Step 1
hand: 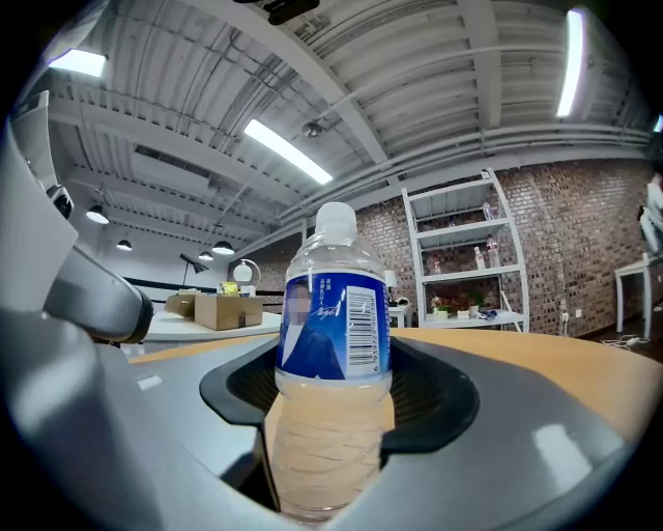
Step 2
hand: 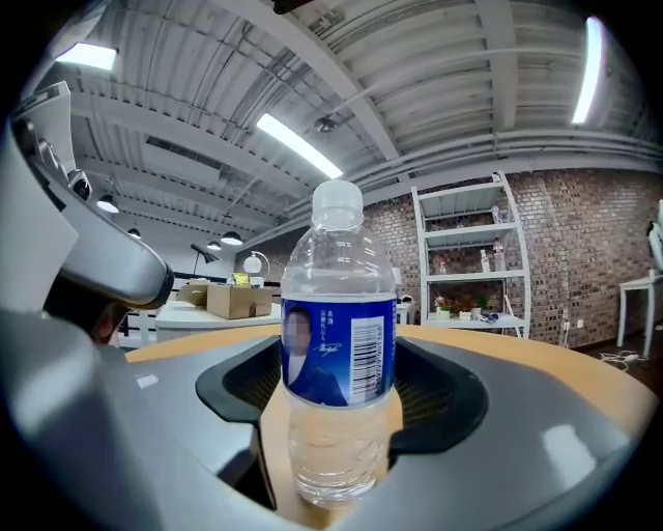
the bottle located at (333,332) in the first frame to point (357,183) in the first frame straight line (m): 2.6
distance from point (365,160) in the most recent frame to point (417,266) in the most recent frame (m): 1.9
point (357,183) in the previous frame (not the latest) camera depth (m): 2.3
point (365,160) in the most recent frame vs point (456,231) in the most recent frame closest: point (456,231) in the most recent frame
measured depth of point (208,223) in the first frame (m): 4.0
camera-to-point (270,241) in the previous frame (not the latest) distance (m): 4.3
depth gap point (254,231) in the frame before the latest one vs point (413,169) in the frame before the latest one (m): 2.2
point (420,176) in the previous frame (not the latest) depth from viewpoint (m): 2.0
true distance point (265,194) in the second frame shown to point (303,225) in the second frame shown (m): 1.1
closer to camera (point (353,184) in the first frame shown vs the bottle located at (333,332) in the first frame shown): bottle located at (333,332) in the first frame shown
